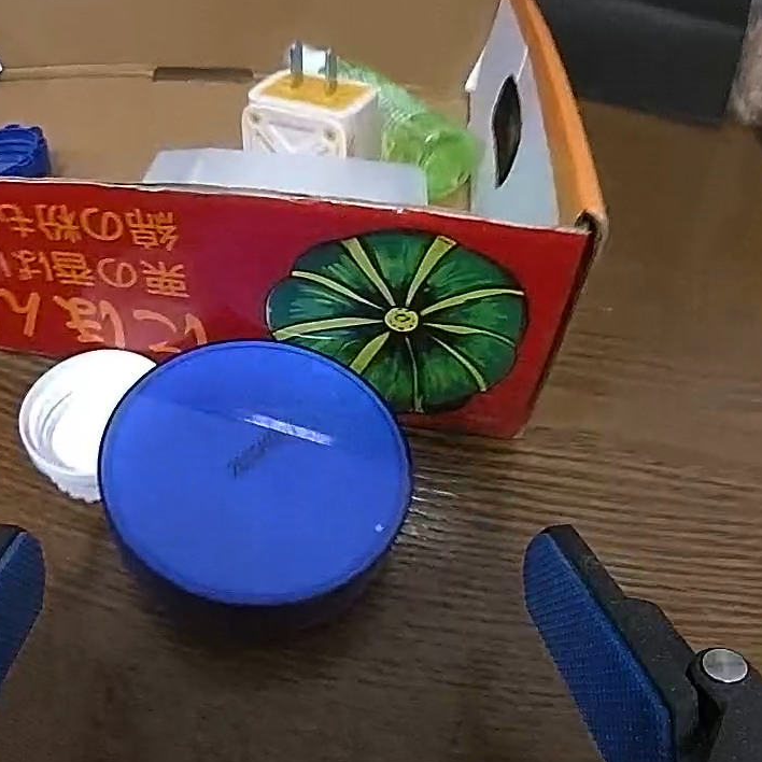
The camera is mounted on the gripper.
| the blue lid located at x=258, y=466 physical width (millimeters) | 64 |
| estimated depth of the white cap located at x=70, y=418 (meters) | 0.160 |
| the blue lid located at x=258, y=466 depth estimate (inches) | 5.2 |
